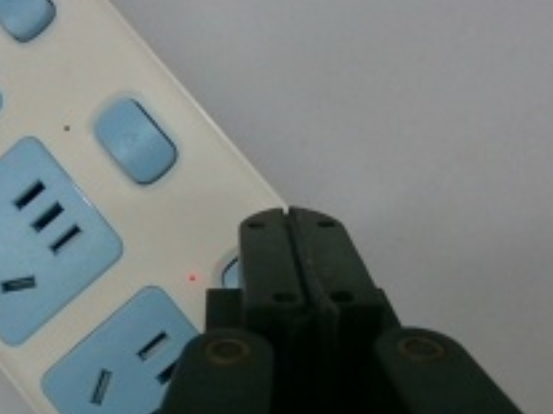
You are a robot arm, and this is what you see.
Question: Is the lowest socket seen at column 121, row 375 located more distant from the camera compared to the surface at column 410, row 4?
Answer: nope

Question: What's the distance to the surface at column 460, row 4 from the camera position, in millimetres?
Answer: ~152 mm

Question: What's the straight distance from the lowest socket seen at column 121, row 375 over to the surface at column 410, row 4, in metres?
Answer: ~0.115 m

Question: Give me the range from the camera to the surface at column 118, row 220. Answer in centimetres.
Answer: ~12.1 cm

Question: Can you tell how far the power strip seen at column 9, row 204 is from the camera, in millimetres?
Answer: ~121 mm

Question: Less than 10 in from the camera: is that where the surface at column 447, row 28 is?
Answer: yep

